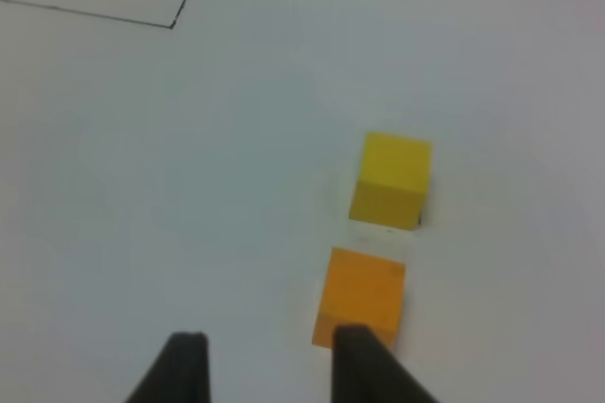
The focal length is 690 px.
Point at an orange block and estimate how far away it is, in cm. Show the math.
Location: (361, 297)
Edge pixels: (322, 295), (401, 313)
Size in the image = √((401 - 322)² + (313 - 295)²) = 81 px
Actual size ≈ 4.1 cm
Depth = focal length · actual size / size in the image = 690 · 4.1 / 81 = 34.9 cm
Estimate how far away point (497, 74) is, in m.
0.523
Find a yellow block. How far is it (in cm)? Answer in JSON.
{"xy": [393, 180], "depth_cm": 40.4}
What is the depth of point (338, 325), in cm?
35.6
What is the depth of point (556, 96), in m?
0.507
